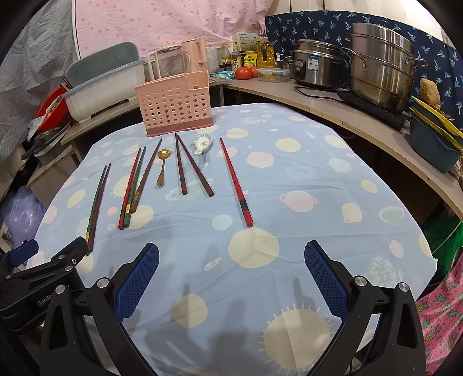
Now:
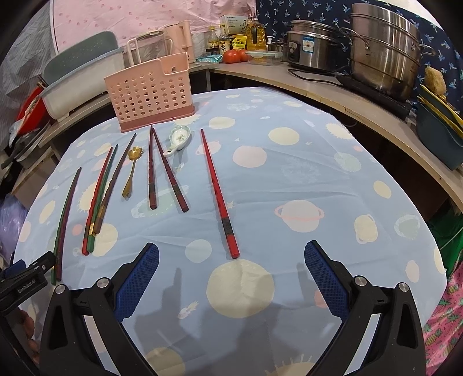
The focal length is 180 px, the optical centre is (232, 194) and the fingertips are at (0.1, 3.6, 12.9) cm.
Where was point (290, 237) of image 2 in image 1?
[291, 215]
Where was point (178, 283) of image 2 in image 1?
[205, 245]
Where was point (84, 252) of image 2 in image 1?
[120, 226]
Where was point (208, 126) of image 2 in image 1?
[226, 136]
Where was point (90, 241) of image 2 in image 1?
[127, 218]
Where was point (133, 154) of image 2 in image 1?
[162, 154]
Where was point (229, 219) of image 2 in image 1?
[245, 201]
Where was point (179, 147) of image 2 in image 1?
[203, 151]
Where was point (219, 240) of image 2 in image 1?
[238, 215]
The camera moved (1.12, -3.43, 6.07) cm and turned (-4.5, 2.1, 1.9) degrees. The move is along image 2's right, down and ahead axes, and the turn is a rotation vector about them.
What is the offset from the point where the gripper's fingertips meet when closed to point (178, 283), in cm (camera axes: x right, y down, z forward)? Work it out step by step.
Match in image 1: (205, 245)
Lens distortion: too large to triangulate
Depth by eye ≈ 13.5 cm
Right of the camera ≈ -4.6 cm
Down from the camera ≈ 7.6 cm
From the fingertips = (right, down, depth) - fingertips = (-4.6, 7.6, 13.5) - (0.1, 3.6, 12.9) = (-4.7, 4.0, 0.6) cm
Between the fingers? no
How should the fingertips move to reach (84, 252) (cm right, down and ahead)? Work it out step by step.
Match in image 1: (120, 226)
Lens distortion: too large to triangulate
Depth by eye ≈ 14.6 cm
Right of the camera ≈ -17.2 cm
Down from the camera ≈ 6.7 cm
From the fingertips = (right, down, depth) - fingertips = (-17.2, 6.7, 14.6) - (0.1, 3.6, 12.9) = (-17.3, 3.1, 1.7) cm
Between the fingers? no
